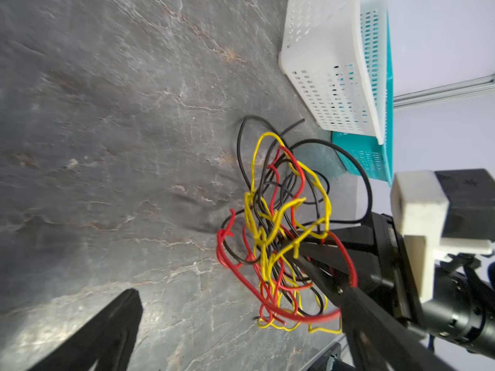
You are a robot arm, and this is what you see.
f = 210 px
Q: Looking through the wrist camera, do I go up or down to face the white basket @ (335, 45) head-on?
A: up
Q: Ignoring left-right and up-down, how far ahead of the fingers along the gripper's pointing direction is the white basket?
A: approximately 19.7 cm
Q: Could you tell me how far to the left or right the white basket is from the fingers?
A: right: 10.8 cm
